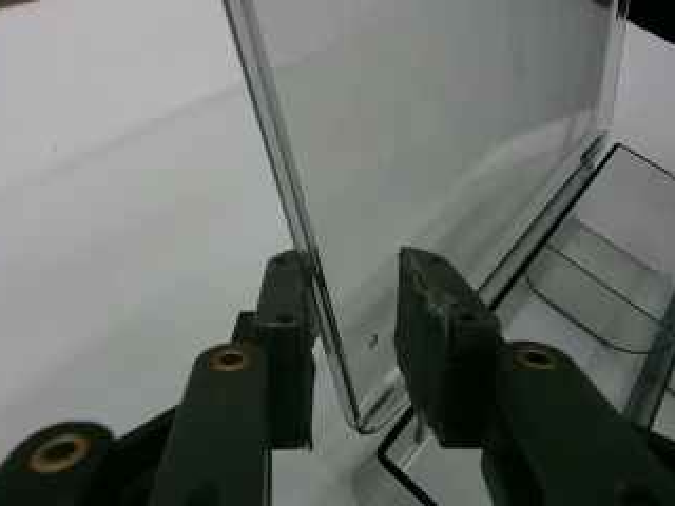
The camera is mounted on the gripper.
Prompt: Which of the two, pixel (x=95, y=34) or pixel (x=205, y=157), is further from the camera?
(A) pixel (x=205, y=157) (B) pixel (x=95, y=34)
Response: (B) pixel (x=95, y=34)

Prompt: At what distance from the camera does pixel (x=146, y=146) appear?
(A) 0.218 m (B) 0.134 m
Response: (A) 0.218 m

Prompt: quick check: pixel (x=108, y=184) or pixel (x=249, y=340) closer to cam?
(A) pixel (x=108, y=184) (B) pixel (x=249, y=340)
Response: (B) pixel (x=249, y=340)

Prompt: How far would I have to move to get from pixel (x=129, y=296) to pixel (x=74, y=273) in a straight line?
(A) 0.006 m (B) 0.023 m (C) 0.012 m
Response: (B) 0.023 m

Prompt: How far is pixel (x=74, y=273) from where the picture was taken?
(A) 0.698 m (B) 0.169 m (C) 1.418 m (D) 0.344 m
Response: (B) 0.169 m

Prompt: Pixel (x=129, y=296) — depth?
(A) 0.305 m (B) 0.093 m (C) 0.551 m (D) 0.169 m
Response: (D) 0.169 m

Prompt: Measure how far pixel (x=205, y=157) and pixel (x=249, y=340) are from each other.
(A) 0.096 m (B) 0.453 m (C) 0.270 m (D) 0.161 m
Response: (D) 0.161 m

